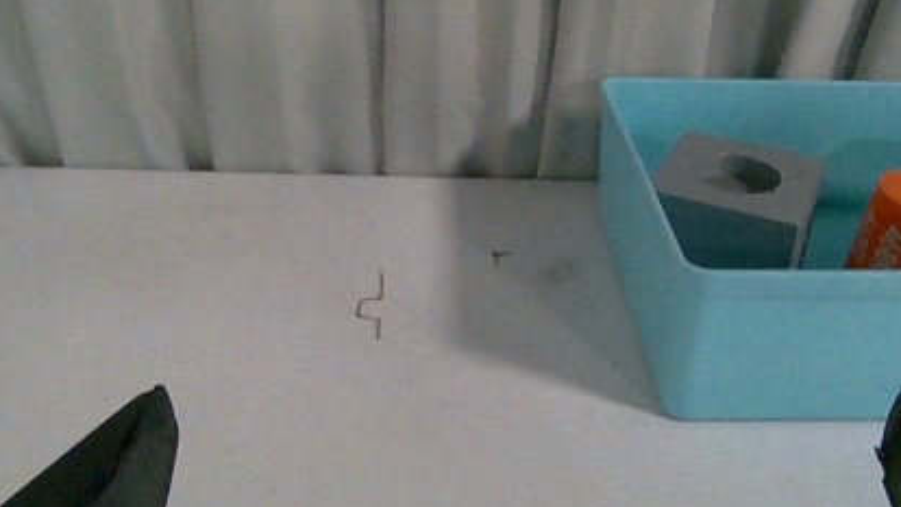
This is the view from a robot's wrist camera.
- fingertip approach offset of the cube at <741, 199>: 35.4 cm
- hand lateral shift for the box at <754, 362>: 15.2 cm to the right
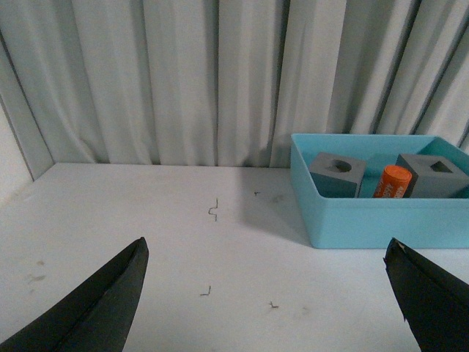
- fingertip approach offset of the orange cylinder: 33.1 cm
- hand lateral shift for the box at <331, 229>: 13.5 cm to the right
